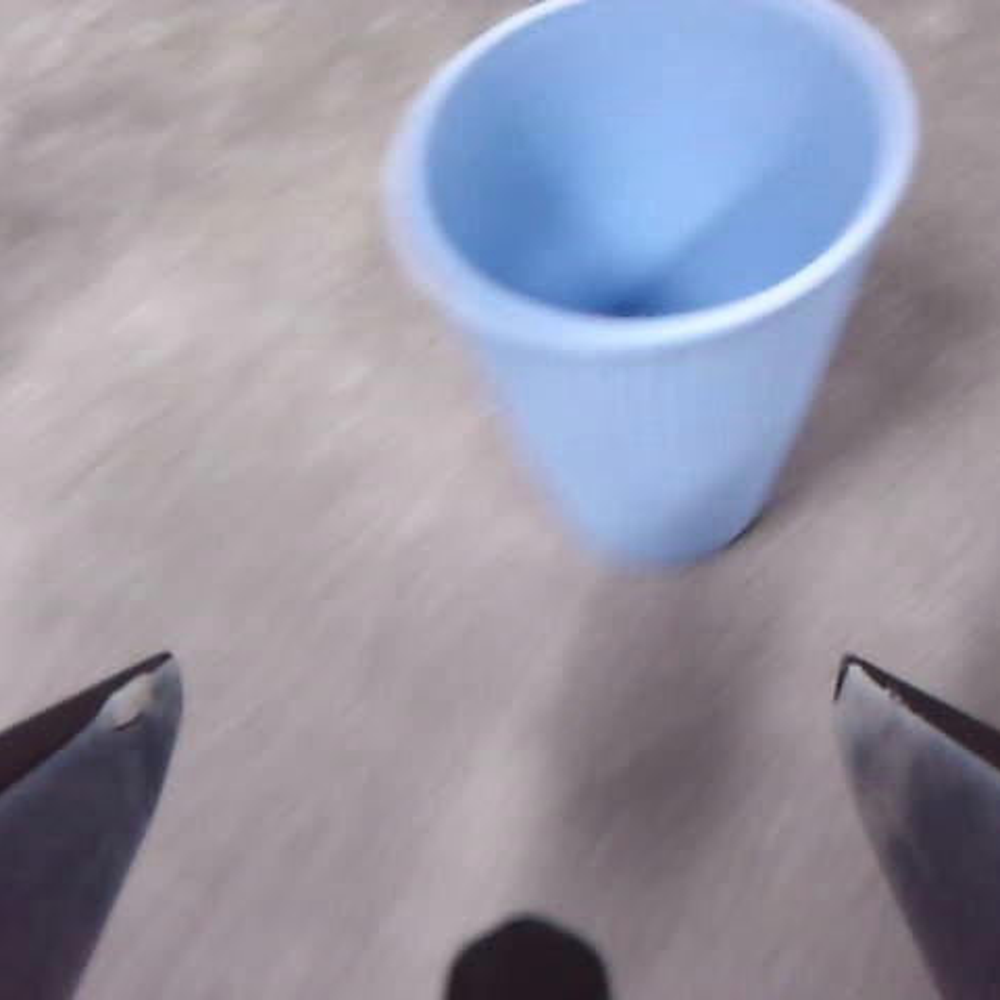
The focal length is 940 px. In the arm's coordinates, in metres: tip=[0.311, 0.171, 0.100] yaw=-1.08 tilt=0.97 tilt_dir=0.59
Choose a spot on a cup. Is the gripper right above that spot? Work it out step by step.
Cup: pixel (655, 251)
Where the gripper would land: (563, 836)
Gap right in the image ≈ 0.029 m
Gap up in the image ≈ 0.118 m
Image right, in the arm's axes = (cos(yaw), sin(yaw)) = (cos(-1.08), sin(-1.08)) = (0.471, -0.882)
Image up, in the arm's axes = (-sin(yaw), cos(yaw)) = (0.882, 0.471)
Move = gap right * image right + gap up * image up = 0.029 * (0.471, -0.882) + 0.118 * (0.882, 0.471) = (0.118, 0.030) m
Target = tip + move = (0.311, 0.171) + (0.118, 0.030) = (0.429, 0.201) m
Length of the move = sqrt(0.118^2 + 0.030^2) = 0.122 m
Lined up (within 0.02 m)? 0.122 >= 0.02, so no
